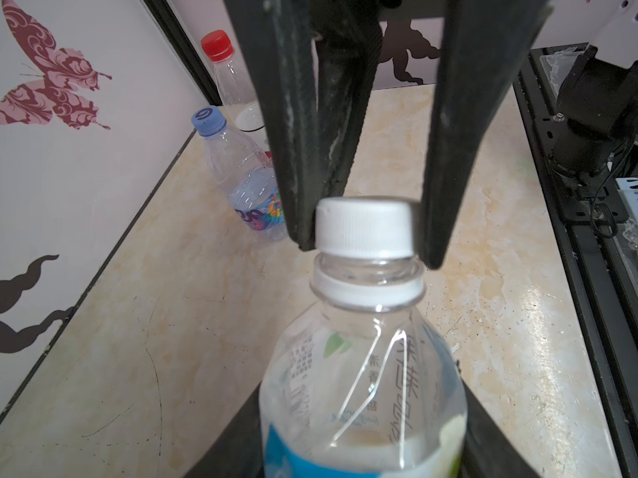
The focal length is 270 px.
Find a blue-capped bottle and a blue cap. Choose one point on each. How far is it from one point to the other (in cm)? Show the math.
Blue-capped bottle: pixel (243, 172), depth ≈ 33.1 cm
Blue cap: pixel (208, 118), depth ≈ 29.0 cm
Difference in the image plane ≈ 5.0 cm
Depth difference = 33.1 - 29.0 = 4.1 cm
Total distance = √(difference in the image plane² + depth difference²) = √(5.0² + 4.1²) = 6.5 cm
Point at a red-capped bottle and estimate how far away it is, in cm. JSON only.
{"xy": [228, 77], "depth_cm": 33.9}
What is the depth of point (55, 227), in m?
0.45
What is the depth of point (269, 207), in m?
0.38
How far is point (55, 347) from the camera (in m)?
0.40
